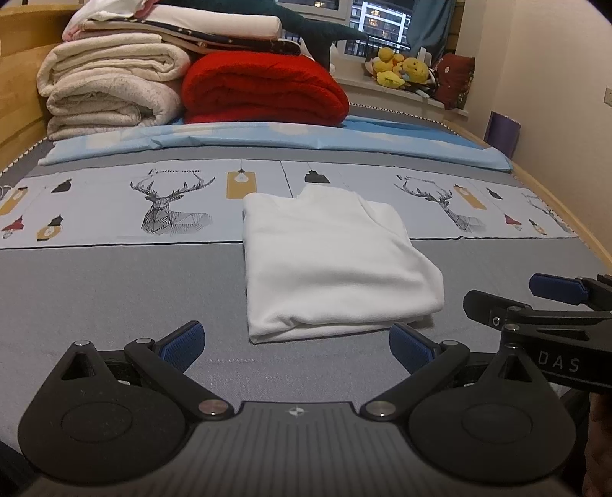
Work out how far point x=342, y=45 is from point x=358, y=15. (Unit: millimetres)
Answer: Approximately 317 mm
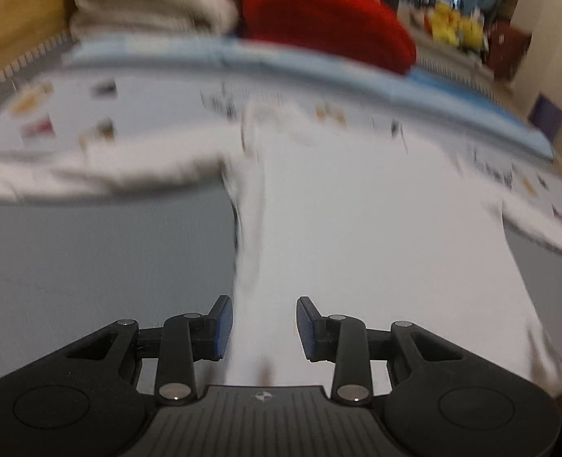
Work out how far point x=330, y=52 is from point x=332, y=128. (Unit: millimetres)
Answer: Approximately 437 mm
